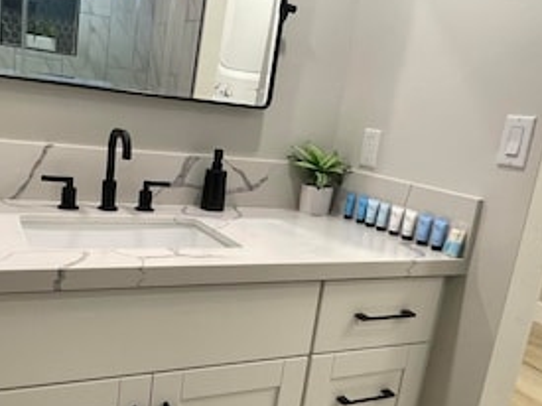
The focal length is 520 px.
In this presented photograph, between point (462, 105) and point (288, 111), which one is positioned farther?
point (288, 111)

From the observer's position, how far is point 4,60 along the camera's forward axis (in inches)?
49.9

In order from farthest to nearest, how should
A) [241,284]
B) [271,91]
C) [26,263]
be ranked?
[271,91]
[241,284]
[26,263]

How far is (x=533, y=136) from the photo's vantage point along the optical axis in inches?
51.1

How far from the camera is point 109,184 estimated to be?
1.38m

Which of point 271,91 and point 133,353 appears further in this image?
point 271,91

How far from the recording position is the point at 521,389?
8.98ft

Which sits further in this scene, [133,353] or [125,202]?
[125,202]

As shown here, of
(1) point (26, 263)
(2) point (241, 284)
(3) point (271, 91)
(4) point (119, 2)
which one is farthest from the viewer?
(3) point (271, 91)

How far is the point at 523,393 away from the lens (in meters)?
2.70

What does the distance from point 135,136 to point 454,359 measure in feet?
3.54

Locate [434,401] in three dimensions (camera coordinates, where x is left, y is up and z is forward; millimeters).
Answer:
(-442, -554, 1501)

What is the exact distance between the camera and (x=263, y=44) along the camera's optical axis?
5.49ft

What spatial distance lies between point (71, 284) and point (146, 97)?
742 mm

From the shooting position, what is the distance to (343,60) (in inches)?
72.3

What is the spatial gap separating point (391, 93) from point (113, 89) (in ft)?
2.72

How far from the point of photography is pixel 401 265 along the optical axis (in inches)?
52.2

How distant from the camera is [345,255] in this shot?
1286 millimetres

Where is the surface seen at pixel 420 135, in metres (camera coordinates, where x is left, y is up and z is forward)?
(-0.41, 0.19, 1.57)

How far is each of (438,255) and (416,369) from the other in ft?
1.09

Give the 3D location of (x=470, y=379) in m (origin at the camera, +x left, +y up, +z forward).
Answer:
(-0.50, -0.46, 1.41)

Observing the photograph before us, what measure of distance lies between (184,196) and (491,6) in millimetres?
956

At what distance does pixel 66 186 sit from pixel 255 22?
0.77m
